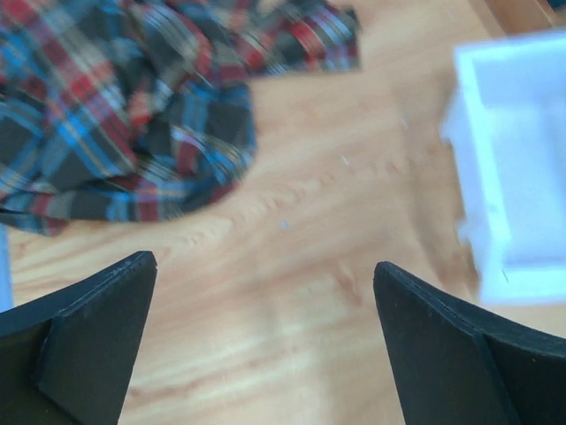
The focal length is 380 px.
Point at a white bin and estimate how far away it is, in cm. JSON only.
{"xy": [546, 235], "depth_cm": 30.1}
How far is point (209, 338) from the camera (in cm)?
33.6
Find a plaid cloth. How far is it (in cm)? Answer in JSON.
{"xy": [72, 115], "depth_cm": 36.0}
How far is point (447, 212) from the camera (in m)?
0.324
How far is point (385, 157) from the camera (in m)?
0.348
